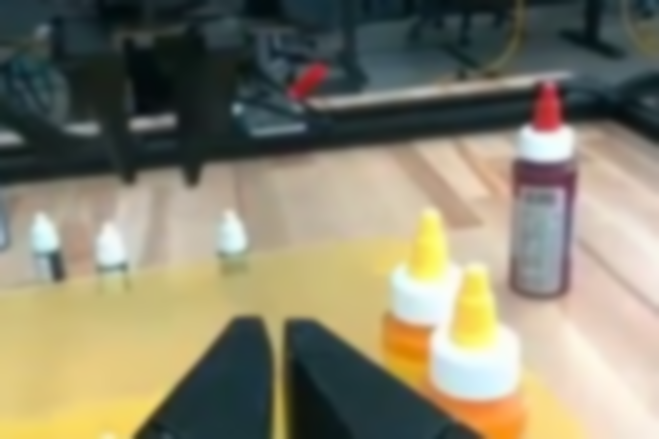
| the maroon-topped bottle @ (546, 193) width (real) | 3 centimetres |
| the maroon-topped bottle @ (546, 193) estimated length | 12 centimetres |
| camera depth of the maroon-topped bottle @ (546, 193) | 45 centimetres |
